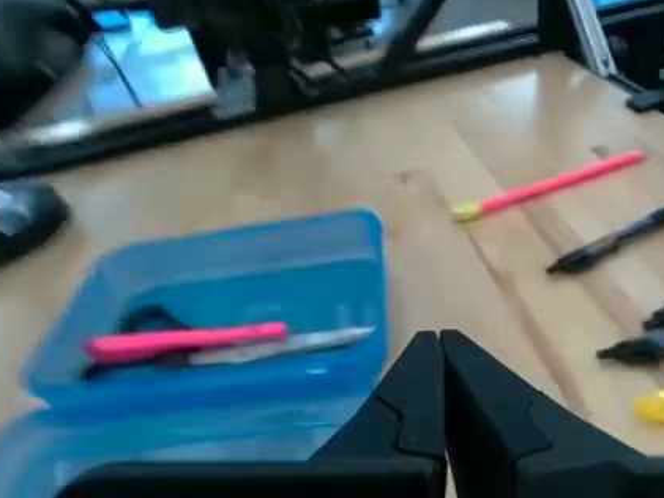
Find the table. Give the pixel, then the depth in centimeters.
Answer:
(469, 308), 33.4 centimeters

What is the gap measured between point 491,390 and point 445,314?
0.266m

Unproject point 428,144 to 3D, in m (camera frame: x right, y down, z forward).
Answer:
(0.103, -0.111, 0.535)

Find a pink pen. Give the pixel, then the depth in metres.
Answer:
(185,342), 0.346 metres

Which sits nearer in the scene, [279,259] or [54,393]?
[54,393]

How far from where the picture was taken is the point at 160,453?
0.964 feet

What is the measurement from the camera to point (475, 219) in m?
0.411

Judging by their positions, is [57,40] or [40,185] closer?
[57,40]

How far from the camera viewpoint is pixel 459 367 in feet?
0.274

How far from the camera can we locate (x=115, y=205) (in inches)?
23.11

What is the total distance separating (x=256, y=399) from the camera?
0.293 meters

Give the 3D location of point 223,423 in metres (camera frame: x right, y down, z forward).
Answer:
(-0.061, 0.098, 0.293)

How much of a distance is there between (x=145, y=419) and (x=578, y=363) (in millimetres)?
252

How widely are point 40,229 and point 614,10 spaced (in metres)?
0.781

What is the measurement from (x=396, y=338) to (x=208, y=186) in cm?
32.4

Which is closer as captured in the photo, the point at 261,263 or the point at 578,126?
the point at 261,263

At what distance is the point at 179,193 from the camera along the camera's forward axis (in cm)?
57.8

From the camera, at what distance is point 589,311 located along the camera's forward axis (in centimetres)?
30.5

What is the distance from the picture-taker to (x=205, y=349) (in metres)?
0.347
